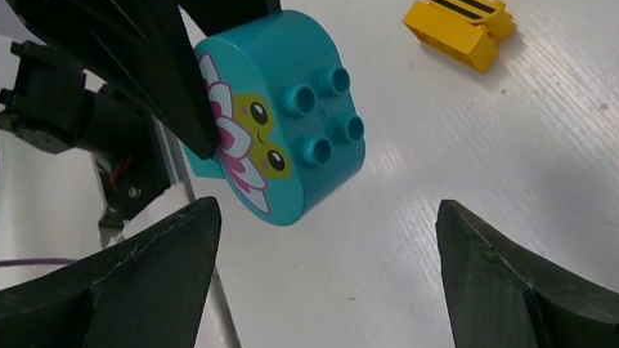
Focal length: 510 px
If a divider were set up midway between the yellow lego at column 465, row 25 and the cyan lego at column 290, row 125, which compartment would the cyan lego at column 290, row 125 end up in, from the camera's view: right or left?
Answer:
Left.
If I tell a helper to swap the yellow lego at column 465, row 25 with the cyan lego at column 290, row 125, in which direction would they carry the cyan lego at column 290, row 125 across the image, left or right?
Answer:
Right.
